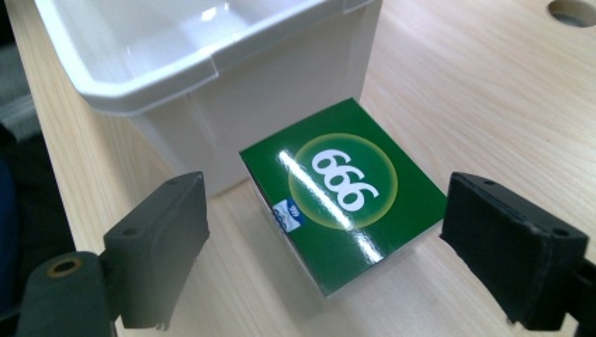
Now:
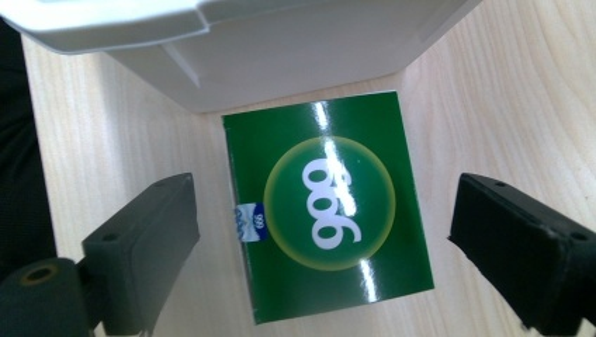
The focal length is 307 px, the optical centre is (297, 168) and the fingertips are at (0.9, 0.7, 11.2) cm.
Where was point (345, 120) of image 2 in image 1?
[329, 122]
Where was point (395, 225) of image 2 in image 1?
[400, 176]
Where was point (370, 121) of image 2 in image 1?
[345, 119]
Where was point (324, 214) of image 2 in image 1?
[341, 186]
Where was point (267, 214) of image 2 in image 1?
[298, 203]
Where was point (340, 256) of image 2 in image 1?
[369, 211]
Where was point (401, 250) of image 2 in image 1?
[415, 192]
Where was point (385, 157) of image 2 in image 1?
[370, 137]
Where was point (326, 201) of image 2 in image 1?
[339, 177]
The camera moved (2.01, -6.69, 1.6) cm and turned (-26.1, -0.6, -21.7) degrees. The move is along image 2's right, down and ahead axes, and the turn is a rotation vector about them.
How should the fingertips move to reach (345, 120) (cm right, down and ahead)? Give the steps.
Same point in image 1: (329, 122)
Lens distortion: small
Without the rotation = (329, 122) rotated by (26.1, 0.6, 21.7) degrees = (386, -19)
Parallax in y = -19 - 120 = -139 px
Pixels from centre = -19 - 168 = -187 px
Depth = (focal length * move down - pixels from centre * move ahead) / parallax = (307 * (-6.69) - (-187) * 1.6) / (-139) = (-2053.83 - (-299.2)) / (-139) = -1754.63 / (-139) = 12.6 cm
Right of the camera = (x - centre x) * depth / focal length = (345 - 297) * 12.6 / 307 = 2.0 cm
Down from the camera = (y - centre y) * depth / focal length = (120 - 168) * 12.6 / 307 = -2.0 cm
From the fingertips = (right, down, depth) - fingertips = (2.0, -2.0, 12.6) - (0.9, 0.7, 11.2) = (1.1, -2.7, 1.4) cm
Between the fingers? no
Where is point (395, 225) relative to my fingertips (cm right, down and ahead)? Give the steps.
Same point in image 1: (400, 176)
Lens distortion: small
Without the rotation = (400, 176) rotated by (26.1, 0.6, 21.7) degrees = (427, 74)
Parallax in y = 74 - 225 = -151 px
Pixels from centre = 74 - 168 = -94 px
Depth = (focal length * move down - pixels from centre * move ahead) / parallax = (307 * (-6.69) - (-94) * 1.6) / (-151) = (-2053.83 - (-150.4)) / (-151) = -1903.43 / (-151) = 12.6 cm
Right of the camera = (x - centre x) * depth / focal length = (395 - 297) * 12.6 / 307 = 4.0 cm
Down from the camera = (y - centre y) * depth / focal length = (225 - 168) * 12.6 / 307 = 2.3 cm
From the fingertips = (right, down, depth) - fingertips = (4.0, 2.3, 12.6) - (0.9, 0.7, 11.2) = (3.1, 1.6, 1.4) cm
Between the fingers? no
